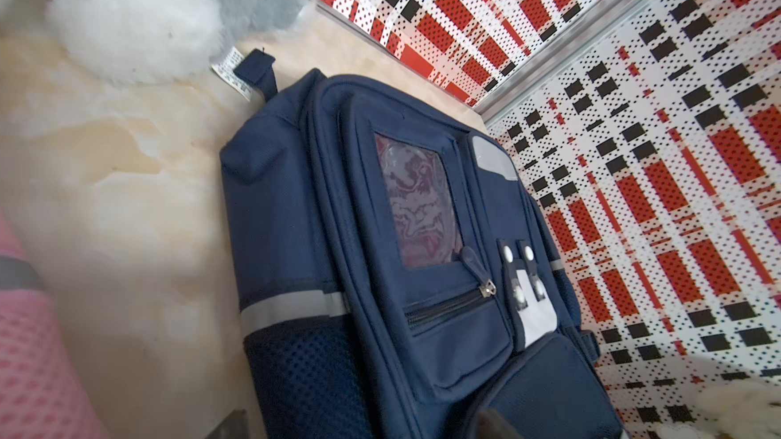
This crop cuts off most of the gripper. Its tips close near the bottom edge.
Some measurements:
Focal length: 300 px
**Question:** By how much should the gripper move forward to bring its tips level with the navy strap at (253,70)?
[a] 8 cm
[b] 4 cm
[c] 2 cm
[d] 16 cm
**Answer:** [d] 16 cm

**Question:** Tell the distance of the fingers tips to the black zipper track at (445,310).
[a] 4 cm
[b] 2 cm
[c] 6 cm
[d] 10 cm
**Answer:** [d] 10 cm

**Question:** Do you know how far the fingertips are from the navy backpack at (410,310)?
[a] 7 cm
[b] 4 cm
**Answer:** [a] 7 cm

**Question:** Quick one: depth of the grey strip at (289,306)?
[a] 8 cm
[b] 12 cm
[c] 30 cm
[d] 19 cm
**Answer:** [b] 12 cm

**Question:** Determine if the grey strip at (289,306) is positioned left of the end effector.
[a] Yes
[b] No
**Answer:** [a] Yes

